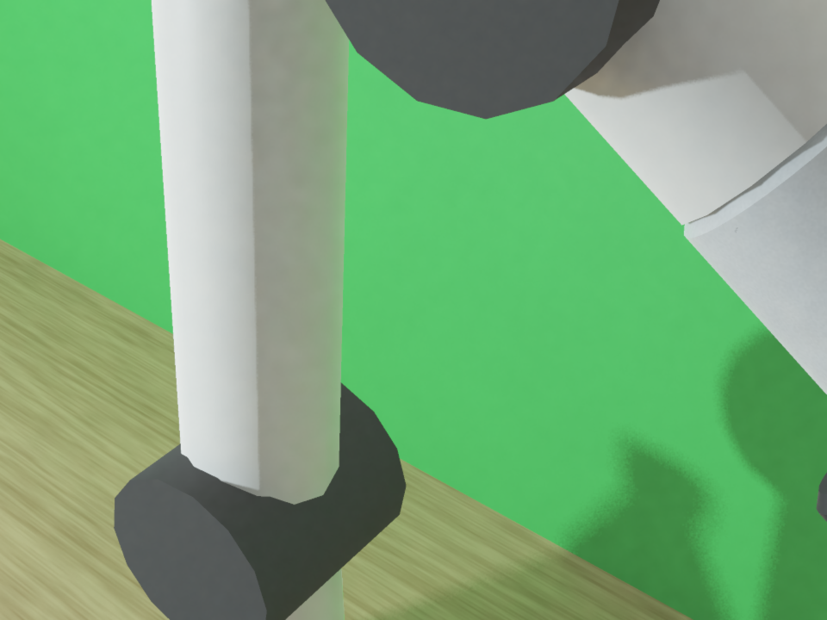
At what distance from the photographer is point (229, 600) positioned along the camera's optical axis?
0.465 meters

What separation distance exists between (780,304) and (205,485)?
0.244m

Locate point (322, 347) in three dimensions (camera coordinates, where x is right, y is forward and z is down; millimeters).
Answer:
(-30, 435, 12)

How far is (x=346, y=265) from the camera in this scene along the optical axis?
793mm

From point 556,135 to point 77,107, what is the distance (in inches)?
16.49

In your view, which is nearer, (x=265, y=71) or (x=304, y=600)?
(x=265, y=71)

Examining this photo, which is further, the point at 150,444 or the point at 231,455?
the point at 150,444

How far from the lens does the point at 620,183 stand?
24.67 inches

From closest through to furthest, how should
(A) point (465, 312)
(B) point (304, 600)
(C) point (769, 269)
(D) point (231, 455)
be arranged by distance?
(C) point (769, 269) < (D) point (231, 455) < (B) point (304, 600) < (A) point (465, 312)

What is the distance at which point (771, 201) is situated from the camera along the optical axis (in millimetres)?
254

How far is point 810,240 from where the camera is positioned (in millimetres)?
254

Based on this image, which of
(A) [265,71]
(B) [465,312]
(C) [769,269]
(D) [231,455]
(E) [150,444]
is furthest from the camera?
(E) [150,444]

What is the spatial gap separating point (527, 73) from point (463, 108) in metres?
0.018

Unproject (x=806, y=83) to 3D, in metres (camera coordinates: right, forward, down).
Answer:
(0.074, 0.249, -0.042)

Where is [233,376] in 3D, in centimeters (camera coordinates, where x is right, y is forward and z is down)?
(-5.8, 42.9, 2.2)

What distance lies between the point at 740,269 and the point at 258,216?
16.9cm

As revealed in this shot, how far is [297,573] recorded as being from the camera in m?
0.464

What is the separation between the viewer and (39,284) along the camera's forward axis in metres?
1.026

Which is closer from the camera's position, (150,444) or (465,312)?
(465,312)

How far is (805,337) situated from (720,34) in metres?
0.065

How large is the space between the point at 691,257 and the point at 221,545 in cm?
27.6

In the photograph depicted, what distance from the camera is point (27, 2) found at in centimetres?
91.1

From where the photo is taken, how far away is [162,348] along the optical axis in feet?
3.113
